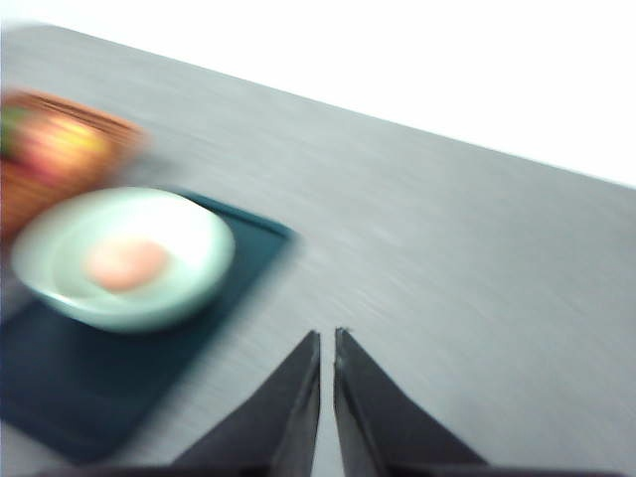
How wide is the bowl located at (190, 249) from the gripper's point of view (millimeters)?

126 mm

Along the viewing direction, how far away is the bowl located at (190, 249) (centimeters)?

36.5 cm

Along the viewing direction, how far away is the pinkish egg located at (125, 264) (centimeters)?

37.6 cm

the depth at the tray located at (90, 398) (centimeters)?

30.2 cm

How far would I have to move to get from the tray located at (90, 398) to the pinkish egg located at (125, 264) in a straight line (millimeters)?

114 mm

